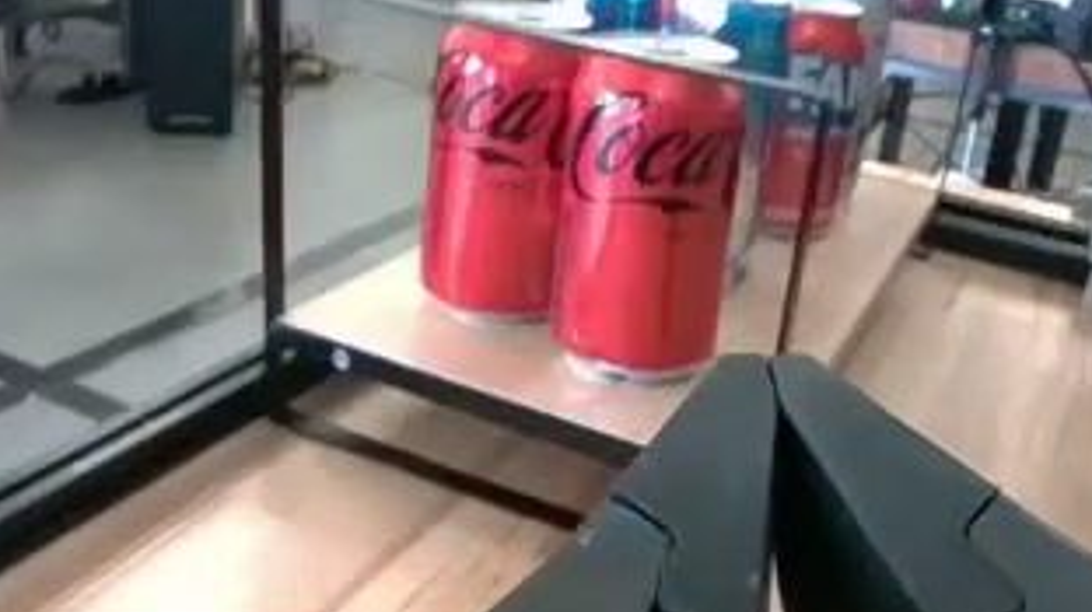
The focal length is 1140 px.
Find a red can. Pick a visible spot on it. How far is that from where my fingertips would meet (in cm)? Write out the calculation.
Where the fingertips would meet: at (774, 410), depth ≈ 11.0 cm
Red can: at (656, 134), depth ≈ 39.9 cm
Ahead = object depth − fingertip depth = 39.9 − 11.0 = 28.9 cm
Right of the fingertips ≈ -1.5 cm
Down from the fingertips ≈ -4.6 cm
Straight-line distance = √(ahead² + right² + down²) = √(28.9² + (-1.5)² + (-4.6)²) = 29.3 cm
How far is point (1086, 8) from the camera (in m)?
0.57
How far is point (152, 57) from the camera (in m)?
3.42
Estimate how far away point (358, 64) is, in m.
4.33
